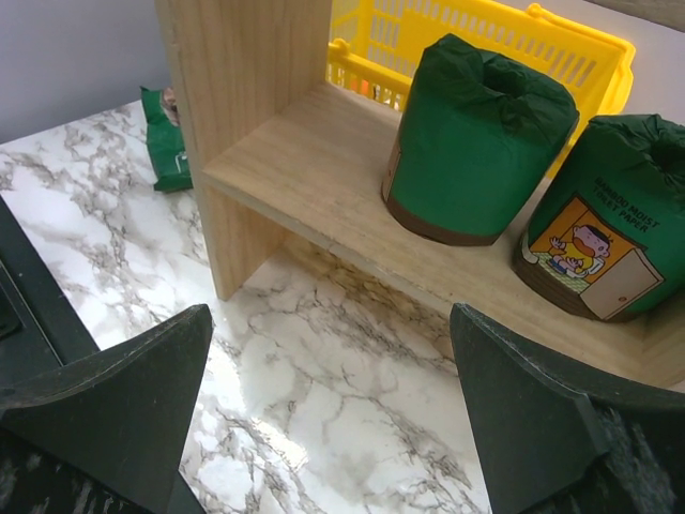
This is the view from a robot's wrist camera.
> lateral offset of the cartoon label at (589, 256) from the gripper fingers, in cm?
16.6 centimeters to the right, approximately.
> Tell me the along-axis distance from the gripper's tips to the green-wrapped roll at (488, 122). (Unit: cm)
About 14.2 centimeters.
> How far forward, along the gripper's axis, is the marble at (332, 409) from the tips of the jaws, in cm?
About 9.0 centimeters, forward only.
> Which way must you shift to be aligned with the green-wrapped roll at (488, 122): left or right?
The answer is right.
> How much reach is still needed along the approach axis to get level with the cartoon label at (589, 256), in cm?
Approximately 9.5 centimeters.
